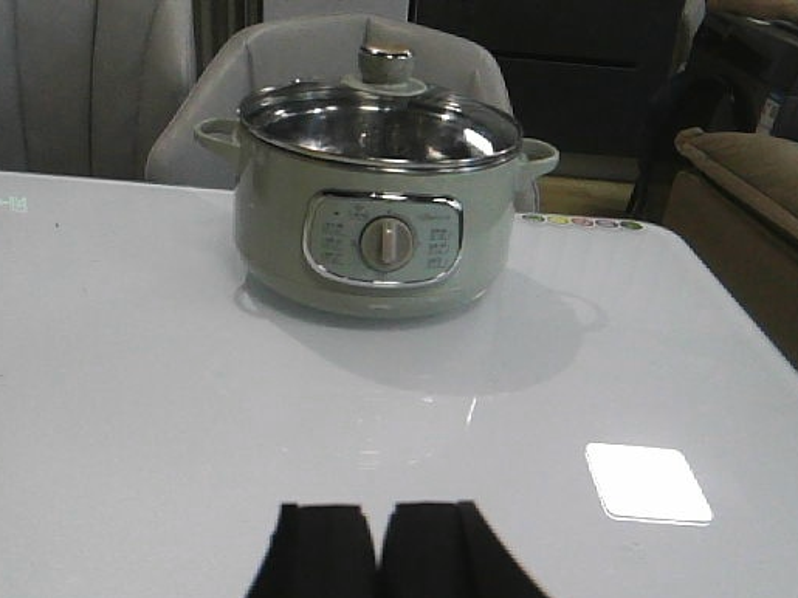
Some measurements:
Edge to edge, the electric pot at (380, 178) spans 0.25 m.
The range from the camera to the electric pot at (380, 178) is 0.55 m.
